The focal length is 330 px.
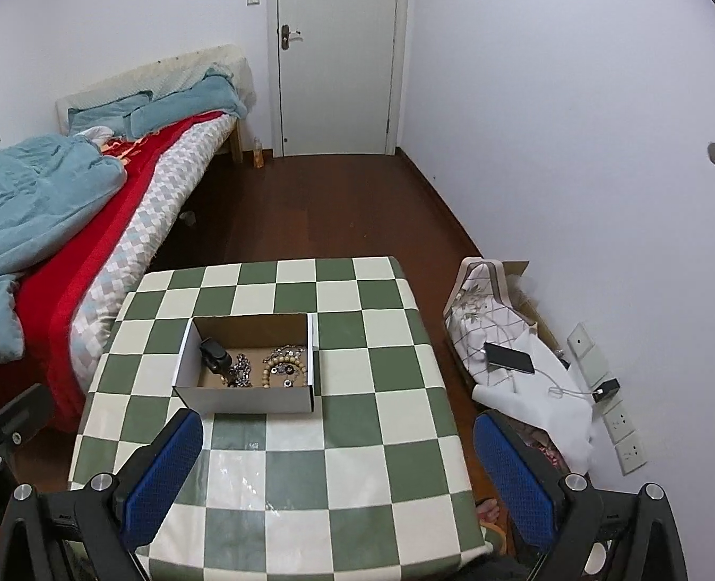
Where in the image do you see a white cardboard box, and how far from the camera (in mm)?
(244, 401), 383 mm

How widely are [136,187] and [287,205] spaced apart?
3.171ft

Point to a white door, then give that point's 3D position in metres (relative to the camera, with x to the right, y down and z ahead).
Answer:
(337, 53), at (-0.106, -1.663, 1.849)

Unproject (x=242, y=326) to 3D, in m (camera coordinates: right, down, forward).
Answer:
(-0.169, 0.052, 0.460)

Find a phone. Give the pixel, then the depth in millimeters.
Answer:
(510,358), 806 millimeters

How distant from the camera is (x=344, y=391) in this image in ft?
1.473

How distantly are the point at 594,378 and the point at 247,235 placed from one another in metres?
1.524

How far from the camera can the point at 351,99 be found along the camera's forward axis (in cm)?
211.3

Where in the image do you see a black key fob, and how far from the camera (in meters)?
[214, 354], 0.413 meters

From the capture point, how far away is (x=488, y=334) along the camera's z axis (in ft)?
2.855

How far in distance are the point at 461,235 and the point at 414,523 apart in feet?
4.647

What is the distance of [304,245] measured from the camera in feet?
4.839

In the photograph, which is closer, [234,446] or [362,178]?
[234,446]

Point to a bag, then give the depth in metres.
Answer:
(489,297), 0.964 metres

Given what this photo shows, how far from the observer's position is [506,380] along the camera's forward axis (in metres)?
0.760

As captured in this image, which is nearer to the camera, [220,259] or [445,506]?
[445,506]

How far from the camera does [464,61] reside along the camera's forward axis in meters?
1.219

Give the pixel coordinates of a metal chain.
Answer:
(242, 372)

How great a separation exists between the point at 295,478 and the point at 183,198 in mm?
975

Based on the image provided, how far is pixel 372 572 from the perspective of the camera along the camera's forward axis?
266mm

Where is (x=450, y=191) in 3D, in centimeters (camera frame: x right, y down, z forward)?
(49.4, -52.8, 164.0)

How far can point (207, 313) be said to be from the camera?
1.770ft

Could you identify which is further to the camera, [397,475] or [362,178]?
[362,178]
